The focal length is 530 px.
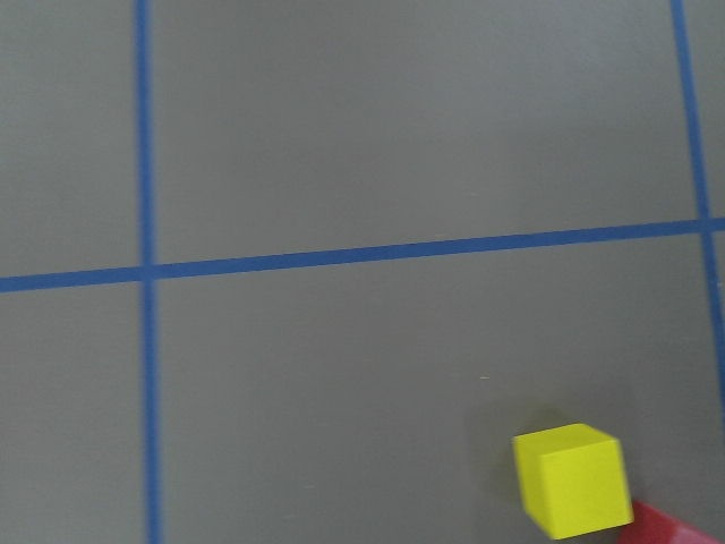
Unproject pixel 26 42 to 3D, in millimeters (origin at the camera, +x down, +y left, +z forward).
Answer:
(-164, 238, 369)

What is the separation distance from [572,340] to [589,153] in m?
0.137

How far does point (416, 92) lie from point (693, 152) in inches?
8.32

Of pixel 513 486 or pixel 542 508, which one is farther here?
pixel 513 486

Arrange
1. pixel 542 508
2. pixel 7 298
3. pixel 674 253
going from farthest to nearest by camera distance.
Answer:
pixel 674 253
pixel 7 298
pixel 542 508

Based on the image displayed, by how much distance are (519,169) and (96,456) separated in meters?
0.352

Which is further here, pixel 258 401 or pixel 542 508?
pixel 258 401

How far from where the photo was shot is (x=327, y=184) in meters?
0.372

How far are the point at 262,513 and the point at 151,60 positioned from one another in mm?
324

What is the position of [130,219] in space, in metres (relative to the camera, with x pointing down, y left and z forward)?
(-0.038, 0.160, 0.363)

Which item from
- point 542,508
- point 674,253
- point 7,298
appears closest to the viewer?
point 542,508

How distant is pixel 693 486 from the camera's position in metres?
0.370

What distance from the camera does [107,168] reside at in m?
0.365

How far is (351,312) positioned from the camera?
366mm

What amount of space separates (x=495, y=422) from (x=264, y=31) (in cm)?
32.3

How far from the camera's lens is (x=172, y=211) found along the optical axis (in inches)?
14.38

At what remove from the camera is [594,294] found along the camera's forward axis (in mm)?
377

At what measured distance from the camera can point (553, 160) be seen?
383 millimetres

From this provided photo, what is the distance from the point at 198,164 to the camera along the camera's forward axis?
1.210 feet

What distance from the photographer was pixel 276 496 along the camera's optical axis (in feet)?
1.160

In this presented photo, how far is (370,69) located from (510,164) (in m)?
0.122

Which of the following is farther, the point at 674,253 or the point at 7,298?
the point at 674,253

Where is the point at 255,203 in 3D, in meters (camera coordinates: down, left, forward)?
(-0.050, 0.075, 0.369)
